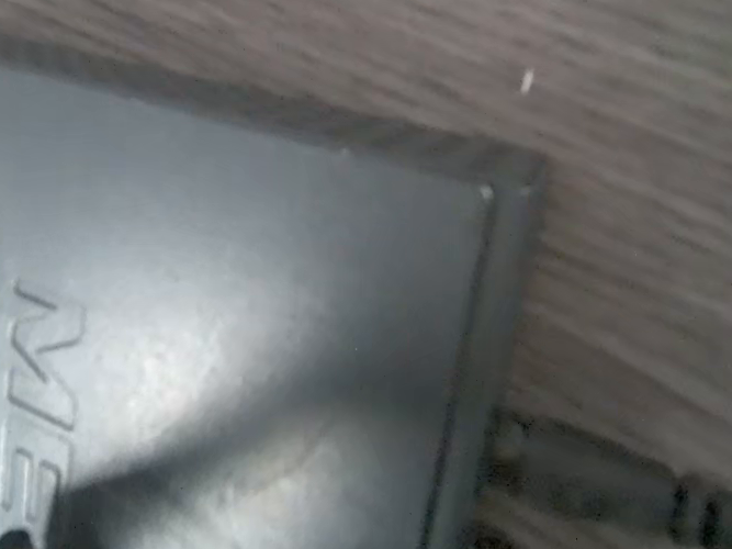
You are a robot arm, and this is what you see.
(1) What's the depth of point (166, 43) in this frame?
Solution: Maybe 4 in.
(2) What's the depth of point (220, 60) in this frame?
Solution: Maybe 4 in.
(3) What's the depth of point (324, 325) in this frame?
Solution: Maybe 3 in.
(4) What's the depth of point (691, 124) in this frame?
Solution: Maybe 3 in.
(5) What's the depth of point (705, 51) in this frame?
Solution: Maybe 3 in.
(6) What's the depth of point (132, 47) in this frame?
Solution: Maybe 4 in.
